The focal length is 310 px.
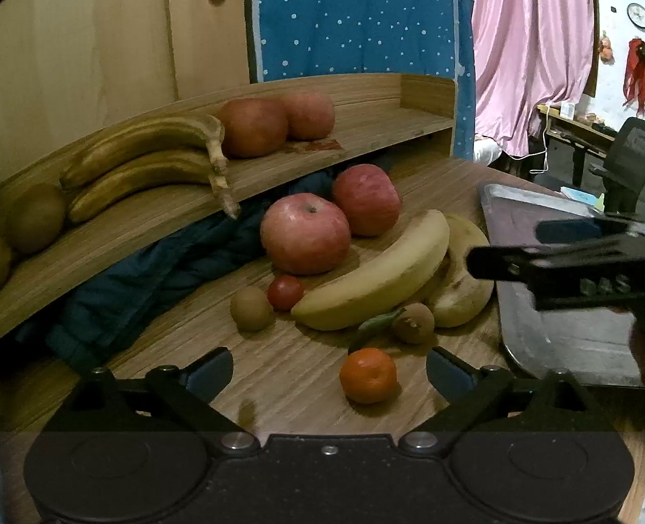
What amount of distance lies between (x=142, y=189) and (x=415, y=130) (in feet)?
1.086

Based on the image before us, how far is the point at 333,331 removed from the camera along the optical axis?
0.198 m

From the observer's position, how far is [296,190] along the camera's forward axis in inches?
10.85

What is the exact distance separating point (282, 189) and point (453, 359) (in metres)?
0.211

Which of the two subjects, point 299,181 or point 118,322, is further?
point 299,181

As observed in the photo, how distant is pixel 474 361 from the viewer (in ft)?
0.560

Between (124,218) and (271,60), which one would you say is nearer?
(124,218)

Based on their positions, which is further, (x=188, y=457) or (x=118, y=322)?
(x=118, y=322)

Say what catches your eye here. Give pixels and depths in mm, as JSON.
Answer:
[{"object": "tray", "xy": [556, 342], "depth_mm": 171}, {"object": "green pod", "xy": [377, 323], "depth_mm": 174}, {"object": "orange", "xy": [368, 376], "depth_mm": 146}, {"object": "cherry tomato", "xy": [285, 292], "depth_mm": 206}, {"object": "raised wooden shelf", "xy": [375, 131], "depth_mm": 356}]

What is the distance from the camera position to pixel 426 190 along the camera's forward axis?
0.367 metres

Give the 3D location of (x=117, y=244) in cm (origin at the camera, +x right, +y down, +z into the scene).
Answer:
(-13.6, -1.3, 17.6)

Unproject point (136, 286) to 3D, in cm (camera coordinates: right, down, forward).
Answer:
(-12.5, 1.5, 18.4)

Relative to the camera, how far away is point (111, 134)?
0.201 m

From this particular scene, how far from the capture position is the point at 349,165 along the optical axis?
33.7cm

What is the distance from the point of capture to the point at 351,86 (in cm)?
40.4

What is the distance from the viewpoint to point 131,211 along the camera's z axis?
210 millimetres

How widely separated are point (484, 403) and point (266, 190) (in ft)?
0.781

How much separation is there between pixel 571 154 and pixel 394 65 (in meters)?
1.853
